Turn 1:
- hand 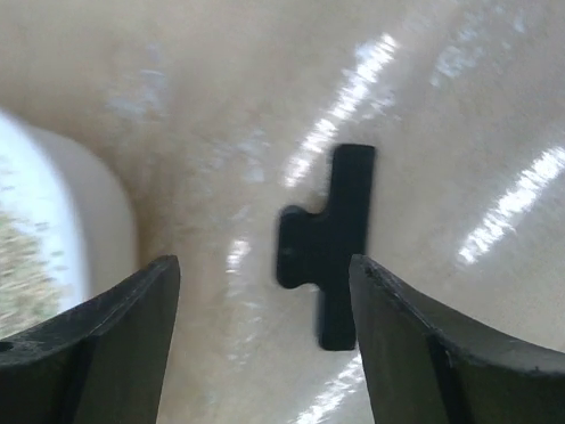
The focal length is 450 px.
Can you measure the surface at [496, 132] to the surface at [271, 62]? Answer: 10.6 centimetres.
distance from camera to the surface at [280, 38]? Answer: 21.1 centimetres.
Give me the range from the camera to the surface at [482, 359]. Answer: 6.5 centimetres.
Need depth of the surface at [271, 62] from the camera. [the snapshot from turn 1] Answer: 21.4 centimetres.
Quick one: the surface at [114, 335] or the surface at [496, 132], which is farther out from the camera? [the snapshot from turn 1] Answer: The surface at [496, 132].
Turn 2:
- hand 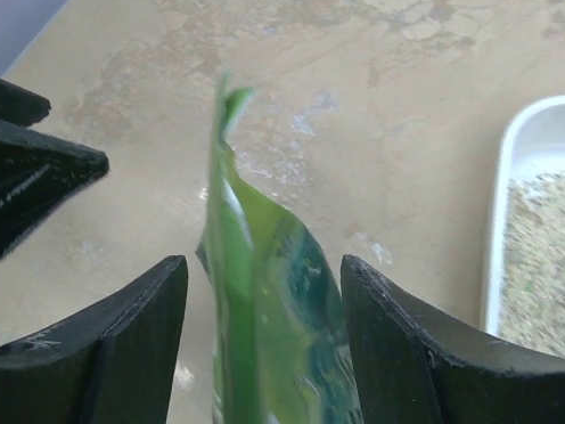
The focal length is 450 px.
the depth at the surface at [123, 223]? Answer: 47.3 centimetres.
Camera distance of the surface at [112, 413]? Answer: 7.9 centimetres.
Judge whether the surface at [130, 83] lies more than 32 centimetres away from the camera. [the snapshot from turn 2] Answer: Yes.
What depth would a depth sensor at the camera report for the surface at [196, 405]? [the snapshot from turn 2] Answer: 42.2 centimetres.
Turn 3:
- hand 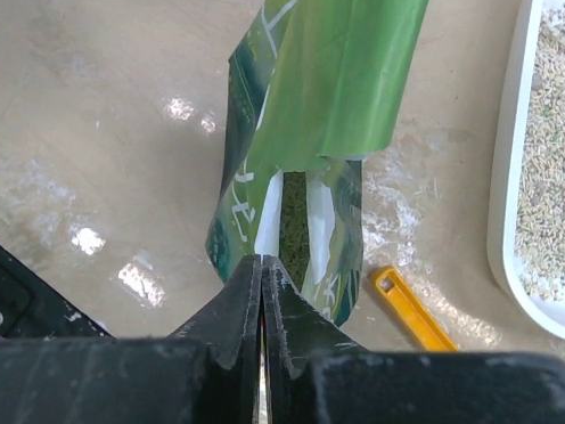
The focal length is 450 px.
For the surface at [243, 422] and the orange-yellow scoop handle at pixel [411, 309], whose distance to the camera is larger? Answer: The orange-yellow scoop handle at pixel [411, 309].
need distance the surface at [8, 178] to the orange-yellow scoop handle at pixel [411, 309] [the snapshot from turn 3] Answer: 38.4 centimetres.
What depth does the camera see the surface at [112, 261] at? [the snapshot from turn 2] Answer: 46.3 centimetres.
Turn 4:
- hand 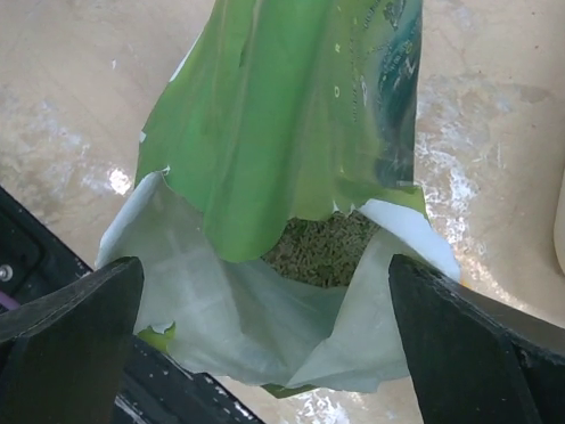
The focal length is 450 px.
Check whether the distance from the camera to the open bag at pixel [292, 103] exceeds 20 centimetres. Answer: No.
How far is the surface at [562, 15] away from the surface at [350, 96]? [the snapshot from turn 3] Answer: 42.2 centimetres.
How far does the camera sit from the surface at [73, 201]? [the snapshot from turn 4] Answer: 36.9 centimetres.
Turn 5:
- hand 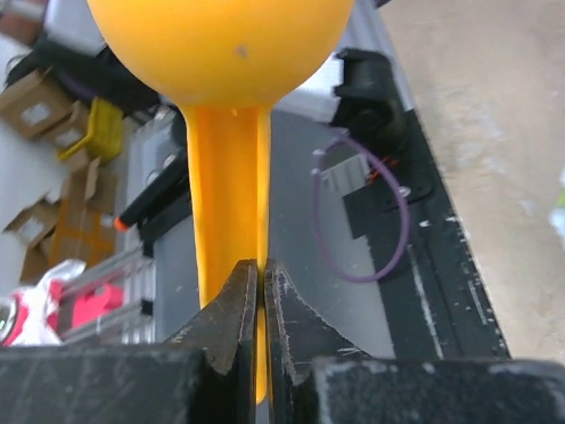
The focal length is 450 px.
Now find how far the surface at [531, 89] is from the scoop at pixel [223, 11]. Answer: 54.0 centimetres.
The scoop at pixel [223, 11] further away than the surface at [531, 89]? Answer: No.
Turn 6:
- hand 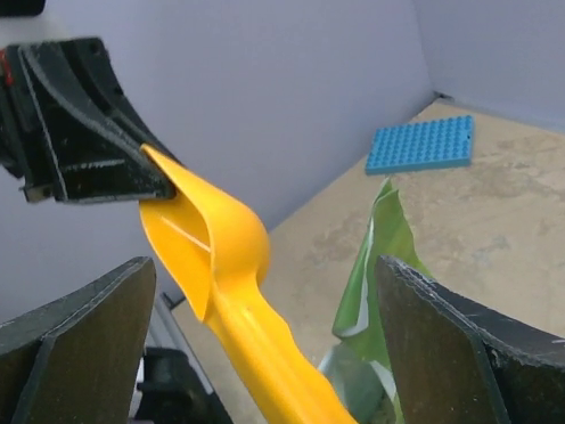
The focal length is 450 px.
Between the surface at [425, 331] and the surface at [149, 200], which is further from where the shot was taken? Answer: The surface at [149, 200].
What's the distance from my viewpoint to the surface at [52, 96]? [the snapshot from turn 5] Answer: 232.1 centimetres.
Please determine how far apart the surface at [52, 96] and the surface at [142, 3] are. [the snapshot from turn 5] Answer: 260.2 centimetres.
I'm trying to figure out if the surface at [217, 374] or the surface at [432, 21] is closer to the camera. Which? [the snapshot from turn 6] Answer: The surface at [217, 374].
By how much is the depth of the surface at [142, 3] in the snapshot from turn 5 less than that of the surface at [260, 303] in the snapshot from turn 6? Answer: 10.5 centimetres.
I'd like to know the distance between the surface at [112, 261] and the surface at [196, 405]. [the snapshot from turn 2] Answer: 16.9 centimetres.
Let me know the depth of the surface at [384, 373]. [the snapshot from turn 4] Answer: 16.0 centimetres.
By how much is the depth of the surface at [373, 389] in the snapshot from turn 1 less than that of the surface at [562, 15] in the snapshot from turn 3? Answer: 30.3 centimetres.
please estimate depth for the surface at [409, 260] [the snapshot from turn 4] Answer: 13.9 centimetres.
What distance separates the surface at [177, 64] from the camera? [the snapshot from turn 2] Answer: 51.6 centimetres.
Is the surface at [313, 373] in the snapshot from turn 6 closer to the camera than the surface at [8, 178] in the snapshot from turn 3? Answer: Yes.
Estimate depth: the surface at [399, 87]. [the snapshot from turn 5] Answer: 63.3 centimetres.
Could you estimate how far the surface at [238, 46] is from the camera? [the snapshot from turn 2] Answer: 51.5 centimetres.
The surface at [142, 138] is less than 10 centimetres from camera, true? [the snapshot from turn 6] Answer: No.
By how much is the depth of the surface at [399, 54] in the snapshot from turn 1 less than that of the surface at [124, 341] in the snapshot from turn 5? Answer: 57.6 centimetres.
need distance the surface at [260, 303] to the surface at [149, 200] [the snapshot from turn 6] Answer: 11.6 centimetres.
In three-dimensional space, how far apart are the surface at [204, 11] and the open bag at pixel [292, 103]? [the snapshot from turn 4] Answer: 30.5 centimetres.
